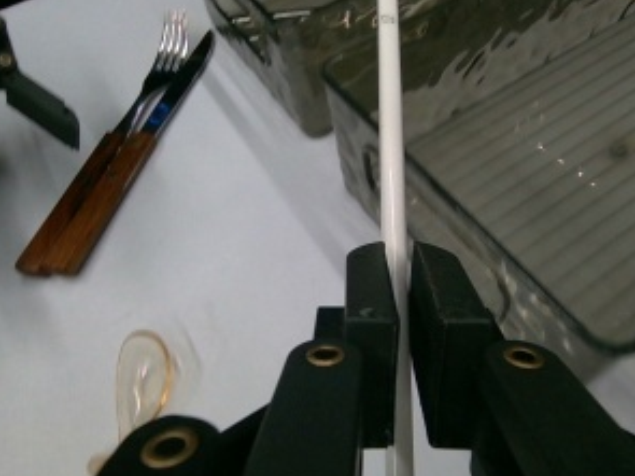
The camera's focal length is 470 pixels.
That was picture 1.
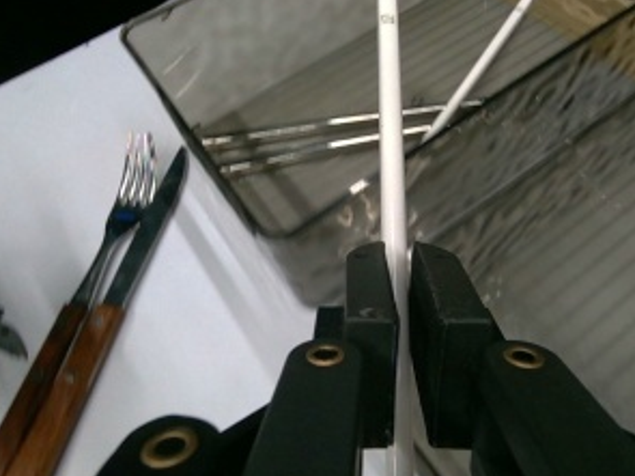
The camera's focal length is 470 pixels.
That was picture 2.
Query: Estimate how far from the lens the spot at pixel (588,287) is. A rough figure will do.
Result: 0.21 meters
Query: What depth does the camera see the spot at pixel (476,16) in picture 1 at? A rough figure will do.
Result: 0.22 meters
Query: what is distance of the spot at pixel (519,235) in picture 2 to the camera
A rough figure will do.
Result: 0.22 meters
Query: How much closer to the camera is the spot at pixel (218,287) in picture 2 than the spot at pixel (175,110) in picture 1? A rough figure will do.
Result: 0.06 meters
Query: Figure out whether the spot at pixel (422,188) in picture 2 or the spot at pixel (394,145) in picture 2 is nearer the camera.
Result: the spot at pixel (394,145) in picture 2
